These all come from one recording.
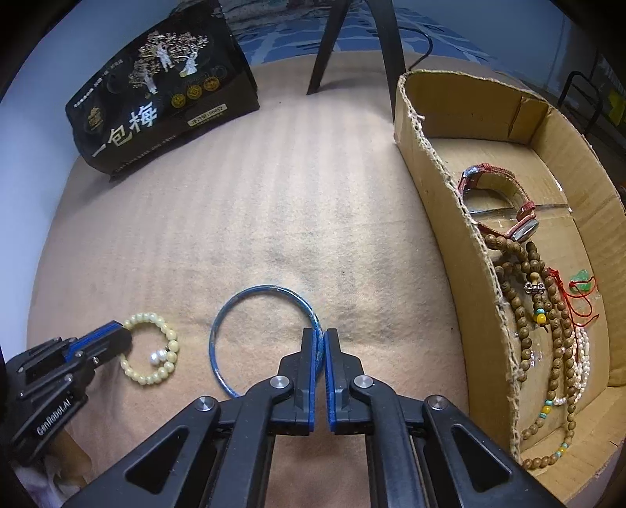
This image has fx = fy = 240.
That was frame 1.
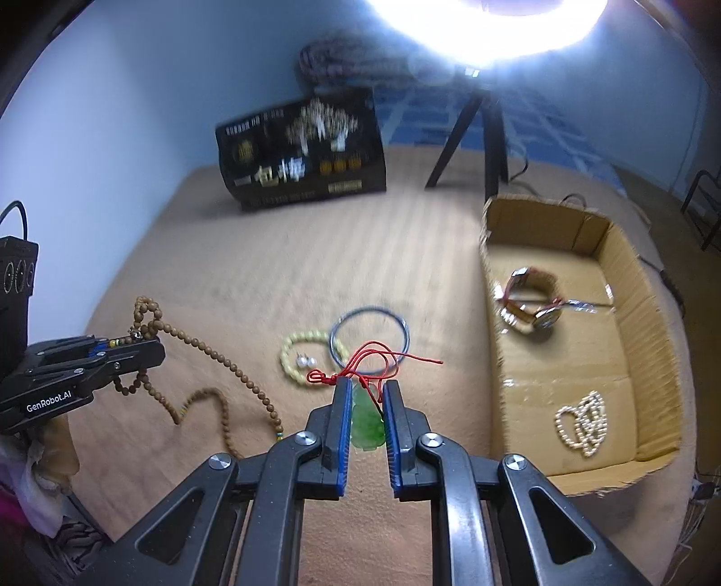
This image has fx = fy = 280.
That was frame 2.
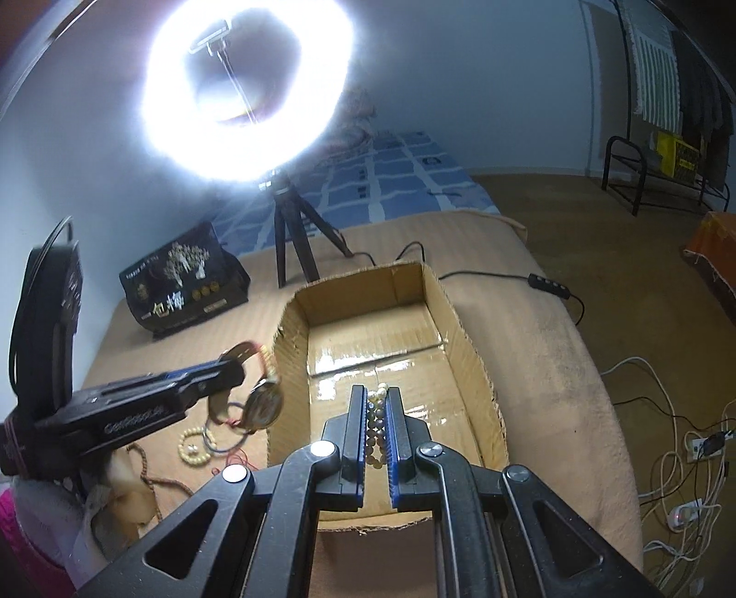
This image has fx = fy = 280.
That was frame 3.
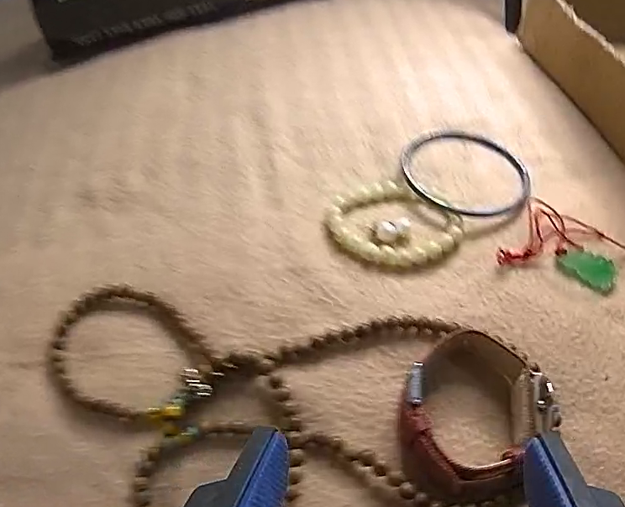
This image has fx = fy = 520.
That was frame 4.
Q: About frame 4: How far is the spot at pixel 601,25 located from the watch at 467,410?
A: About 349 millimeters.
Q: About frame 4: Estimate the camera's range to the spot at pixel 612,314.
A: Maybe 216 millimeters.
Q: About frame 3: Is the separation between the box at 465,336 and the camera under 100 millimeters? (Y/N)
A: N
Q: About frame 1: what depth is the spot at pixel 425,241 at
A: Approximately 135 millimeters.
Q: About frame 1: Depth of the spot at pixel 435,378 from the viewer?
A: Looks like 107 millimeters.
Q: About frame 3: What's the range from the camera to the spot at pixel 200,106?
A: That's 224 millimeters.
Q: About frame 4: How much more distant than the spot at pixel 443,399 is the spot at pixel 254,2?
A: Something like 183 millimeters.
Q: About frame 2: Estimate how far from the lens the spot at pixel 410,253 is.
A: It's 296 millimeters away.
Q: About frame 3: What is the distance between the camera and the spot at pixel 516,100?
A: The spot at pixel 516,100 sits about 1081 millimeters away.
